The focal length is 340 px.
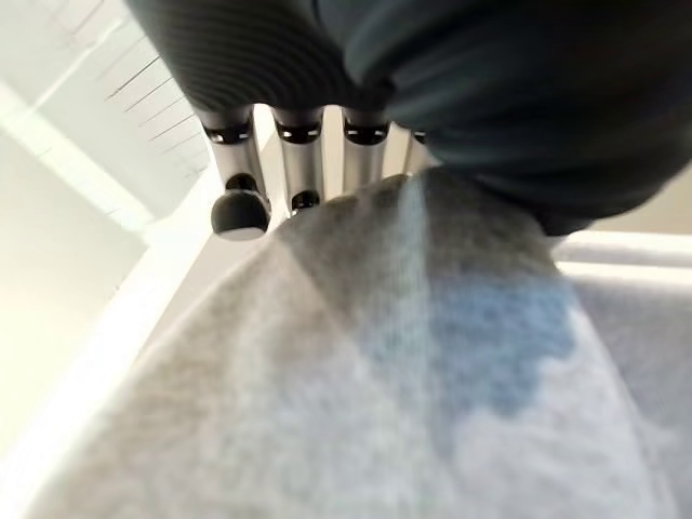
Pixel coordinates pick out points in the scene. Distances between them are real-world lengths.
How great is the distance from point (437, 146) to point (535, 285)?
0.036 metres

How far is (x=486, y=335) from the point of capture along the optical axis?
0.068 m

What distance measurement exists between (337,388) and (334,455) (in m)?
0.011

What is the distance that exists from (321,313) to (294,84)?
0.154 ft

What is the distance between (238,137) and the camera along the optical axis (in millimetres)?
101

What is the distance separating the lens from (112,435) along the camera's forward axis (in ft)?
0.275

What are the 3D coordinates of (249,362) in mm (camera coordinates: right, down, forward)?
(-21, 17, 68)

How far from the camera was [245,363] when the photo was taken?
0.222 ft

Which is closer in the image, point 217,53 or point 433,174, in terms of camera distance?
point 217,53

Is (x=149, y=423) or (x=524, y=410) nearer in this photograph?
(x=524, y=410)

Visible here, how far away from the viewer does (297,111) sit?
89 millimetres

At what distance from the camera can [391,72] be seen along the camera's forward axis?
0.055 m

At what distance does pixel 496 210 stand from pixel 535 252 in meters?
0.013

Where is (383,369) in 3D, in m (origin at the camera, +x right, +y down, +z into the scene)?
(0.006, 0.018, 0.067)

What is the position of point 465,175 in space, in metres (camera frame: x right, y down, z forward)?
(0.024, -0.022, 0.074)

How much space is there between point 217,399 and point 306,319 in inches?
1.40

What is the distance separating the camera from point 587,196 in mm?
61

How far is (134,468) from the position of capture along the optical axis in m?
0.080

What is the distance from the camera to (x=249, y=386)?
65 mm

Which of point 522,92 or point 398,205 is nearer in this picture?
point 522,92

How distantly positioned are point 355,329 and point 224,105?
0.058m
